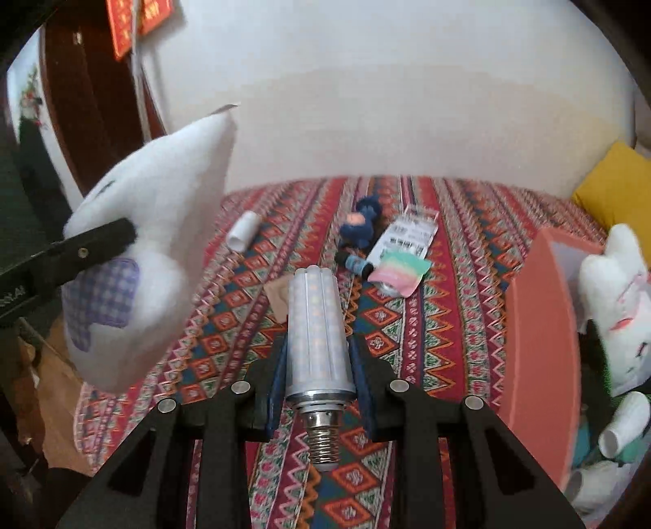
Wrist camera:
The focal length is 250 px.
**How far does the camera sit from the dark blue toy located at (x=360, y=224)?
[1] 39.0 centimetres
[2] 21.5 centimetres**
1

**Quick one: depth of the barcode packet located at (x=407, y=236)?
[1] 64.4 centimetres
[2] 40.1 centimetres**
2

**Now find how far the white tube located at (x=243, y=229) is from the bed cover located at (x=447, y=285).
[1] 131.2 centimetres
[2] 69.6 centimetres
[3] 36.9 centimetres
[4] 19.6 centimetres**
3

**The bed cover located at (x=447, y=285) is how far from the camera?
[1] 54.9 centimetres
[2] 32.8 centimetres**
2

**Estimate depth: the small blue bottle located at (x=354, y=260).
[1] 65.3 centimetres
[2] 36.9 centimetres**
2

**the camera and the pastel pouch located at (x=401, y=274) more than 16 centimetres apart?
[1] No
[2] Yes**
2

